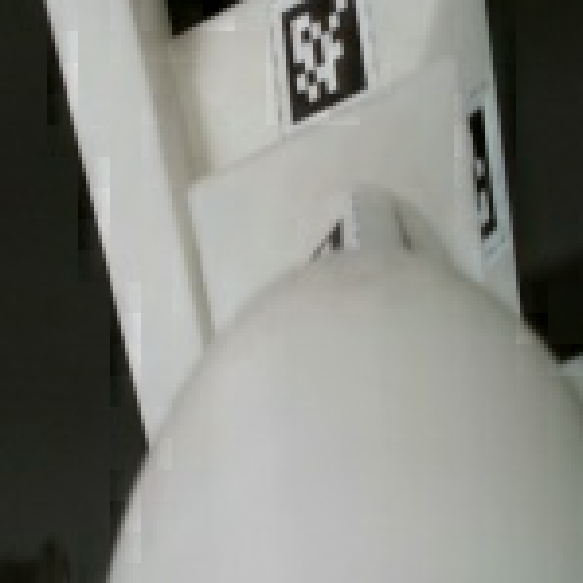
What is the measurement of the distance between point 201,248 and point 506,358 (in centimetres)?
7.9

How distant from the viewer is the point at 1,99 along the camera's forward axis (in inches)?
7.52

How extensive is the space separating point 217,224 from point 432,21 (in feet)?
0.22

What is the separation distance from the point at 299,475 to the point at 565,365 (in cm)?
16.0

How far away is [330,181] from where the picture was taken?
12.3 centimetres

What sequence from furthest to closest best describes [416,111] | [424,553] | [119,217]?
[119,217]
[416,111]
[424,553]

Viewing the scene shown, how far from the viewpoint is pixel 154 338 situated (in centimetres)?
16.7

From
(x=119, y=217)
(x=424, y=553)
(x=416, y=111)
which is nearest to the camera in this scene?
(x=424, y=553)

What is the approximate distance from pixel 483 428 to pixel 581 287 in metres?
0.15

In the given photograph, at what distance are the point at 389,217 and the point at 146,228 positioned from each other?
77 mm

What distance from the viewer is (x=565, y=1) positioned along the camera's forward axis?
0.17 meters

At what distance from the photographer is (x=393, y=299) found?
0.06 metres

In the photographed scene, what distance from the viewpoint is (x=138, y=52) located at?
0.15 m

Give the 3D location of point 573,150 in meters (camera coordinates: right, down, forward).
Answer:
(0.082, -0.023, 0.179)

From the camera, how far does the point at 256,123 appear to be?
17.2 centimetres

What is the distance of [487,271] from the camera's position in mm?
172

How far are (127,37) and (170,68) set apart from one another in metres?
0.02

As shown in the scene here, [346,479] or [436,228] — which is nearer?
[346,479]

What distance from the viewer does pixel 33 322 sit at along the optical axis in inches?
8.04

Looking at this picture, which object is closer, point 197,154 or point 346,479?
point 346,479

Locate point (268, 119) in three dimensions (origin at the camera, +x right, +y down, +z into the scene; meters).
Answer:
(-0.007, -0.027, 0.171)

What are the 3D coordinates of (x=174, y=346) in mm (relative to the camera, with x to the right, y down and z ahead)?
(-32, 8, 167)

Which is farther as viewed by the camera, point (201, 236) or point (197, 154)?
point (197, 154)
